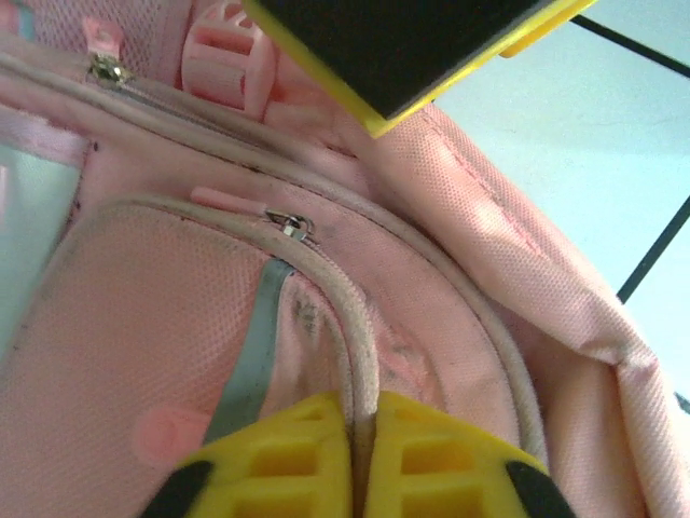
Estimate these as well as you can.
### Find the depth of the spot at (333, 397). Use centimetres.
The camera is 8.9 centimetres from the spot at (333, 397).

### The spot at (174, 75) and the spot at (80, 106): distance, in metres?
Straight line: 0.033 metres.

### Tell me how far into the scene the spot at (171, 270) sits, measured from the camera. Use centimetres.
About 12.5 centimetres from the camera.

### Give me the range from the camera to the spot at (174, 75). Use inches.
Its depth is about 5.9 inches.

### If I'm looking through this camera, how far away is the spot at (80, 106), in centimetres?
It's 14.4 centimetres away.

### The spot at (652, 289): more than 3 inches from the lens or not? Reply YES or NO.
YES.

